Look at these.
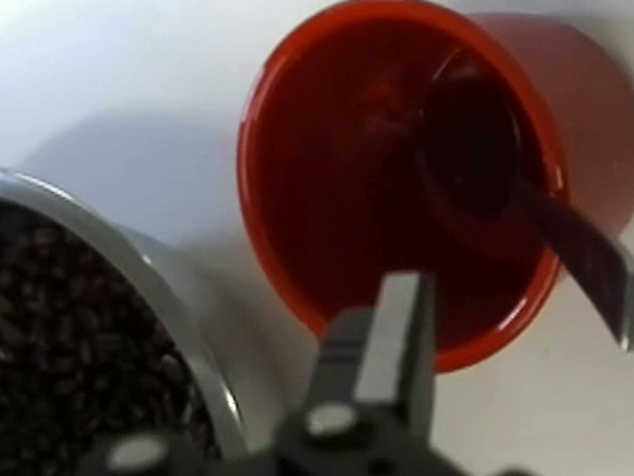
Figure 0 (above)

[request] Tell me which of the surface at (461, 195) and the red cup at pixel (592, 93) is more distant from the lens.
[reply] Checking the surface at (461, 195) against the red cup at pixel (592, 93), the farther from the camera turns out to be the surface at (461, 195).
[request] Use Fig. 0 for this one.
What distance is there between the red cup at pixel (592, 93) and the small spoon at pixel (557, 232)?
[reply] Taking depth into account, the red cup at pixel (592, 93) and the small spoon at pixel (557, 232) are 2.7 in apart.
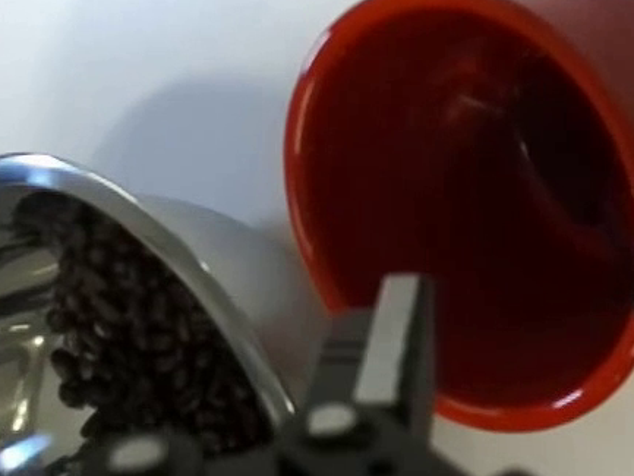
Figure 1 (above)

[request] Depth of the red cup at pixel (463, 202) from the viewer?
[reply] In camera coordinates, the red cup at pixel (463, 202) has a depth of 10.6 in.
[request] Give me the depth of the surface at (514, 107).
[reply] The depth of the surface at (514, 107) is 10.8 in.
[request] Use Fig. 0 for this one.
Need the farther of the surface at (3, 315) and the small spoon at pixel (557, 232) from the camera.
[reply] Of the surface at (3, 315) and the small spoon at pixel (557, 232), the one with the larger depth is the surface at (3, 315).
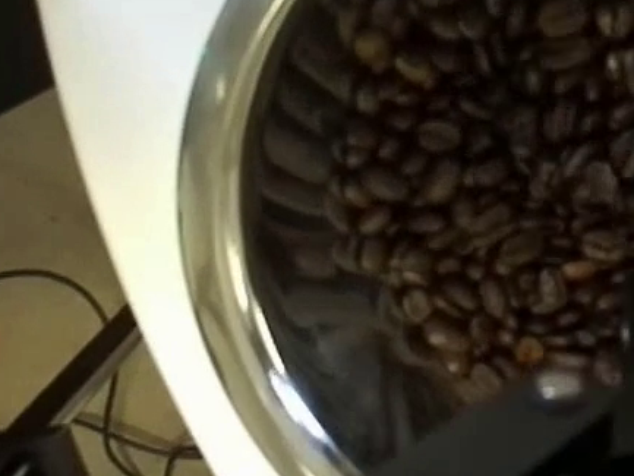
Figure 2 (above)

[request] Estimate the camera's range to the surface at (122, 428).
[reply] Measured from the camera, the surface at (122, 428) is 59.4 in away.
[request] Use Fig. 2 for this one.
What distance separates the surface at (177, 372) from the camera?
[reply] As far as I can tell, the surface at (177, 372) is 14.1 in from the camera.
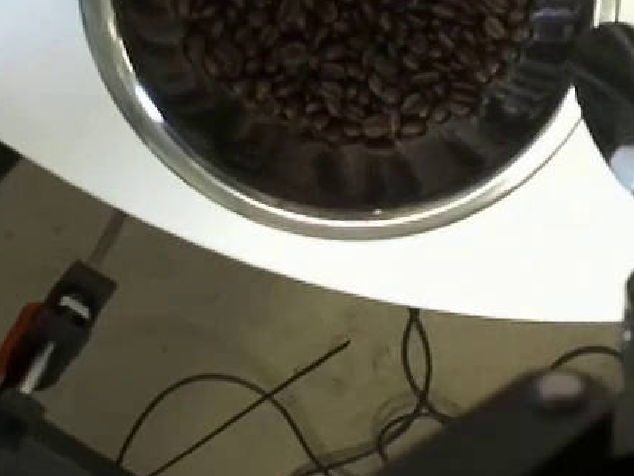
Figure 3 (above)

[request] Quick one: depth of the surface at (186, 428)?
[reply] The range from the camera to the surface at (186, 428) is 64.0 in.
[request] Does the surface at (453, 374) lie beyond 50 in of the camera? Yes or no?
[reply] Yes
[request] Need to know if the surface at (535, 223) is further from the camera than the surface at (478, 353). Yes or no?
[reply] No
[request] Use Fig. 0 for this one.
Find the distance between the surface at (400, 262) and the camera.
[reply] The surface at (400, 262) sits 12.3 in from the camera.
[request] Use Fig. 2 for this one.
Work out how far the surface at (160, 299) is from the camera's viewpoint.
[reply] Measured from the camera, the surface at (160, 299) is 13.8 in away.
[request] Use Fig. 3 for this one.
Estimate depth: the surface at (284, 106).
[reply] In camera coordinates, the surface at (284, 106) has a depth of 18.2 in.
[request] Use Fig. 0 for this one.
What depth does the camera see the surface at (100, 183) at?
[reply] The camera is separated from the surface at (100, 183) by 16.9 in.
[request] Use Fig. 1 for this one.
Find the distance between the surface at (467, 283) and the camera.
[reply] The z-distance from the camera to the surface at (467, 283) is 10.1 in.
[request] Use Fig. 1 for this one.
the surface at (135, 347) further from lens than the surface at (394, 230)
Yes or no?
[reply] Yes
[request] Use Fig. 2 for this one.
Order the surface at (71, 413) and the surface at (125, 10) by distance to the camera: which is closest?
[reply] Comparing how far the surface at (71, 413) and the surface at (125, 10) are from the camera, the nearer is the surface at (125, 10).
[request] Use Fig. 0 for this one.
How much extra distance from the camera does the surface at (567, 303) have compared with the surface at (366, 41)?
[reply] The front-to-back separation from the surface at (366, 41) back to the surface at (567, 303) is 2.1 in.
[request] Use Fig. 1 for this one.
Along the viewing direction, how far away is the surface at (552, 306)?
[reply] As far as I can tell, the surface at (552, 306) is 9.9 in from the camera.
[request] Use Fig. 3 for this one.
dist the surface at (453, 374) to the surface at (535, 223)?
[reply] The surface at (453, 374) and the surface at (535, 223) sit about 42.6 in from each other.
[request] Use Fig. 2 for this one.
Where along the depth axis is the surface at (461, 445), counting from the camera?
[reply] The surface at (461, 445) appears at a camera distance of 4.3 in.
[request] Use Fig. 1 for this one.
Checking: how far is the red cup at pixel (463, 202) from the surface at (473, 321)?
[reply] Measured in 3D, the distance from the red cup at pixel (463, 202) to the surface at (473, 321) is 1.4 in.
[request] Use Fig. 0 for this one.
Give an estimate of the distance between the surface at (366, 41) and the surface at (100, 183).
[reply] The straight-line distance between the surface at (366, 41) and the surface at (100, 183) is 7.2 in.
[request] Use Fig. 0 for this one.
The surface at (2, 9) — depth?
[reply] The distance between the lens and the surface at (2, 9) is 17.4 in.
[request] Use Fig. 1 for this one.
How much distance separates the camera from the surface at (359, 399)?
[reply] As far as I can tell, the surface at (359, 399) is 4.7 in from the camera.
